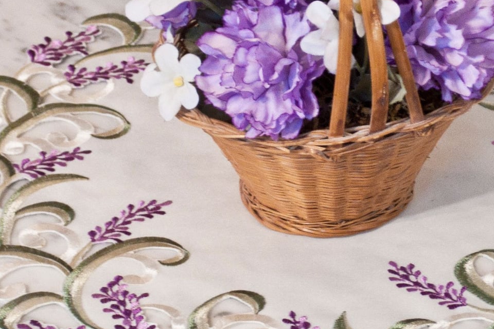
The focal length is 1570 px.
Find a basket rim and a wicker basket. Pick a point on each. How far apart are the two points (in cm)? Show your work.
Basket rim: at (324, 132), depth ≈ 75.3 cm
Wicker basket: at (339, 154), depth ≈ 76.4 cm
Gap across the image ≈ 1.3 cm
Depth gap = 76.4 - 75.3 = 1.1 cm
Distance = sqrt(gap across the image^2 + depth gap^2) = sqrt(1.3^2 + 1.1^2) = 1.7 cm
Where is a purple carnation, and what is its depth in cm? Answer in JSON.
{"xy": [451, 25], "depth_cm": 75.2}
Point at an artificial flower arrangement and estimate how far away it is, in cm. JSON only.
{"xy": [315, 36], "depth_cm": 73.0}
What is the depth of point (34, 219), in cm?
84.2
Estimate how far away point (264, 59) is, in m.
0.73
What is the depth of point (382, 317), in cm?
78.2
